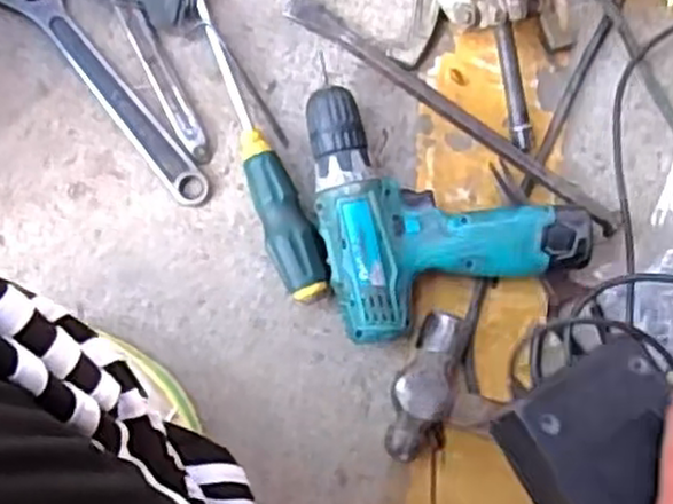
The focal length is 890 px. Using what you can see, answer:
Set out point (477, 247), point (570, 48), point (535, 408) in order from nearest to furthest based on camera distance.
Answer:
point (535, 408) < point (477, 247) < point (570, 48)

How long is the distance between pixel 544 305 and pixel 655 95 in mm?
198

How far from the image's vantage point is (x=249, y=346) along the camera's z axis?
65.7cm

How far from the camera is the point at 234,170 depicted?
67.1 centimetres

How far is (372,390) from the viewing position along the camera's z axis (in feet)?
2.20

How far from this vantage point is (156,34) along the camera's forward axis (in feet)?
2.21

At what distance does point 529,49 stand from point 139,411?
48.8 centimetres

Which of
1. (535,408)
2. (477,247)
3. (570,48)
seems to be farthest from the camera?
(570,48)

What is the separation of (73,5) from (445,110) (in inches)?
11.28

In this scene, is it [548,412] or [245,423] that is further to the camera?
[245,423]

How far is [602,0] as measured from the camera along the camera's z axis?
2.356 feet

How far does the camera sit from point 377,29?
27.39 inches

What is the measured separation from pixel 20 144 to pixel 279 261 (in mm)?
205

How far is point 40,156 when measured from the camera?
653mm

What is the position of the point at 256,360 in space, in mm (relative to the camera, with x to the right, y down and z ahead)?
(-59, 80, 657)

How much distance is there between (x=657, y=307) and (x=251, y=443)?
0.33 m

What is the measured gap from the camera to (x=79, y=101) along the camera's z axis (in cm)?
66.0

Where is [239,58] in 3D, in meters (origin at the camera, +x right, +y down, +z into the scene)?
(-0.073, -0.145, 0.679)

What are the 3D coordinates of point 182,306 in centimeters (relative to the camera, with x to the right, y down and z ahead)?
(-11.2, 4.0, 65.3)

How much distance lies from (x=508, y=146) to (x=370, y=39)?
134mm

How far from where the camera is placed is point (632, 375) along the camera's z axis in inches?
20.44

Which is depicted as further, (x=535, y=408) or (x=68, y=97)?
(x=68, y=97)

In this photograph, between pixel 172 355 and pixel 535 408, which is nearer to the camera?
pixel 535 408
